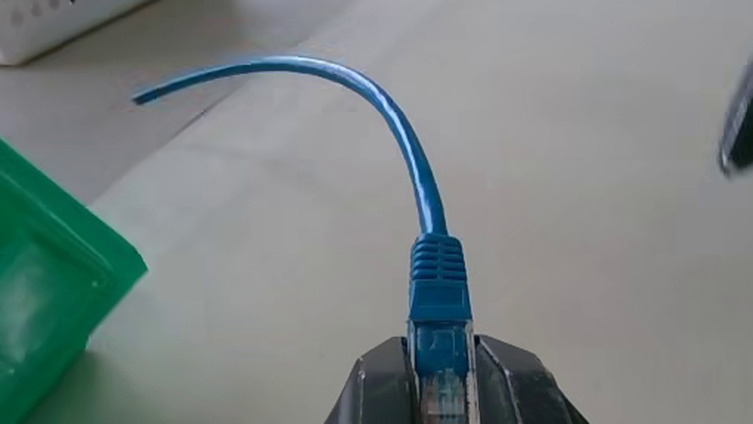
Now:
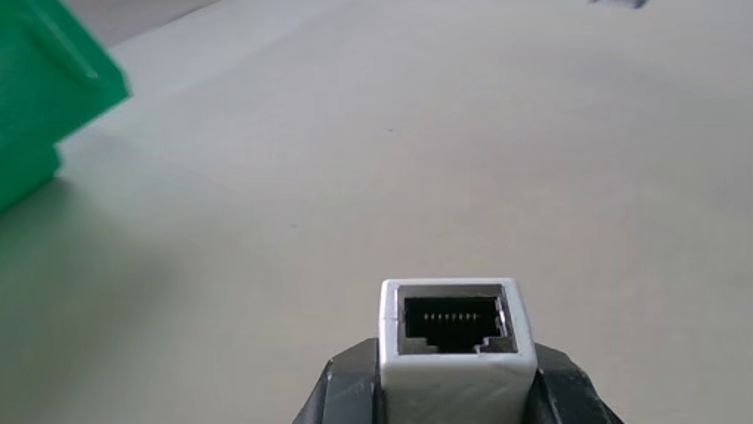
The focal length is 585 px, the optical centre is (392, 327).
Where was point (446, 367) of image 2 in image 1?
moved
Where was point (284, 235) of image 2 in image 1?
[295, 411]
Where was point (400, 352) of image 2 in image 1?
moved
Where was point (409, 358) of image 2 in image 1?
moved
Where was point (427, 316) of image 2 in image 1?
moved
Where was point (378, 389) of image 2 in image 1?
on the gripper
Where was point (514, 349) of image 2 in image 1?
moved
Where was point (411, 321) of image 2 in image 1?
on the gripper
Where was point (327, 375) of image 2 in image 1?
on the gripper
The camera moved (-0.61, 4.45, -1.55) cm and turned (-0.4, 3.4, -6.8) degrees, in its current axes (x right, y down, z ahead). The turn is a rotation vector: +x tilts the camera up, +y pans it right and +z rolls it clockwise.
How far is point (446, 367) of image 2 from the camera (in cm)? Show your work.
In image 1: it moved, so can't triangulate
Depth ~ 7.5 cm
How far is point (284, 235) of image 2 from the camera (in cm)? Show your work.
In image 1: (295, 411)
Lens distortion: small
Without the rotation = (295, 411) rotated by (0.4, -3.4, 6.8) degrees = (250, 394)
Parallax in y = 394 - 235 = 159 px
Pixels from centre = 394 - 327 = 67 px
Depth = (focal length * move down - pixels from centre * move ahead) / parallax = (585 * 4.45 - 67 * (-1.55)) / 159 = (2603.25 - (-103.85)) / 159 = 2707.1 / 159 = 17.0 cm
